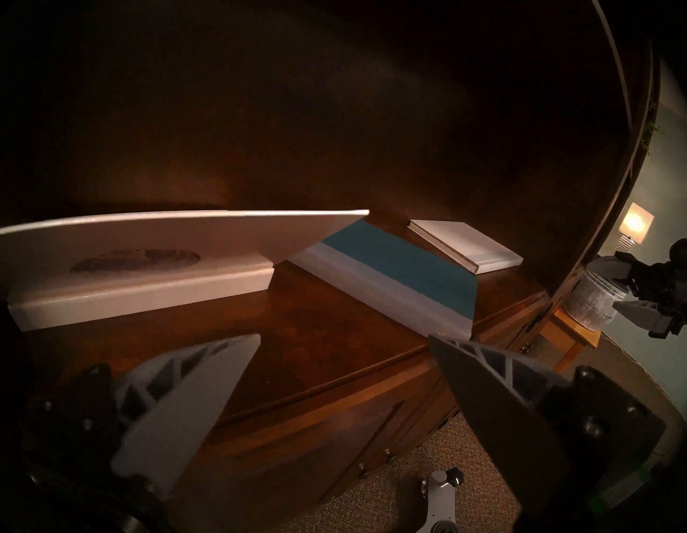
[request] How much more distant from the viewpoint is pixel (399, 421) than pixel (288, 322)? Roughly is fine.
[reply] 10 centimetres
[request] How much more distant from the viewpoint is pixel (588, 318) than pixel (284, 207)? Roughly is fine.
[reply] 68 centimetres
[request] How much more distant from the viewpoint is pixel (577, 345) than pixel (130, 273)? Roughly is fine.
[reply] 91 centimetres
